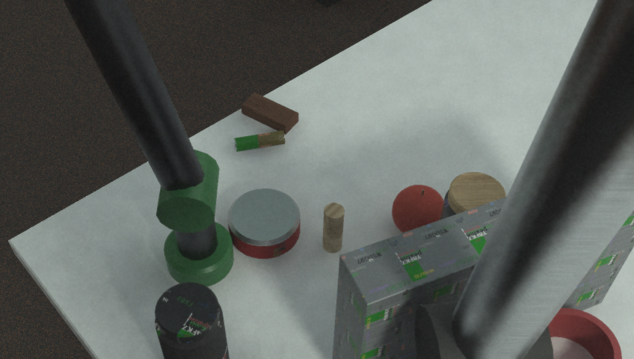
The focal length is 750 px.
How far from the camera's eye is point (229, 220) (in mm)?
874

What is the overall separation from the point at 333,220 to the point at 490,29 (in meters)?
0.498

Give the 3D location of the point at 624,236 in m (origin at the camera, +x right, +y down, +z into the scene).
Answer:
(0.301, 0.056, 0.736)

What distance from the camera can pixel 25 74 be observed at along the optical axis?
2092mm

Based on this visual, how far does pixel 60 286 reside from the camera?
84.9 centimetres

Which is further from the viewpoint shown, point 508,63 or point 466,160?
point 508,63

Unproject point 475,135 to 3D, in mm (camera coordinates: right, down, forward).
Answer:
(214, -59, 1016)

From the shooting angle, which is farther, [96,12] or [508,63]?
[508,63]

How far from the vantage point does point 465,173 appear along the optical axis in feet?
2.556

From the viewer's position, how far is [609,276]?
0.798 metres

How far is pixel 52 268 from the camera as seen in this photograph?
865 mm

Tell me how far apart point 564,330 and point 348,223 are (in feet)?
0.904

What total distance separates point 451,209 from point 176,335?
30.1cm

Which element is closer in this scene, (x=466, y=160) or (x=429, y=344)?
(x=429, y=344)

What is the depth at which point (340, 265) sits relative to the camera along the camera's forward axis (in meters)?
0.657

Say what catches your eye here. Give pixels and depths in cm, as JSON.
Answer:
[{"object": "block", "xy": [270, 113], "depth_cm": 101.1}, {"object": "can", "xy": [264, 224], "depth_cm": 86.9}, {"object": "cylinder", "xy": [333, 227], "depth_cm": 84.8}, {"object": "jar", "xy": [191, 323], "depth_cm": 68.3}]

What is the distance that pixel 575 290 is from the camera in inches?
30.97

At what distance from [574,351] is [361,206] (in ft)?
0.970
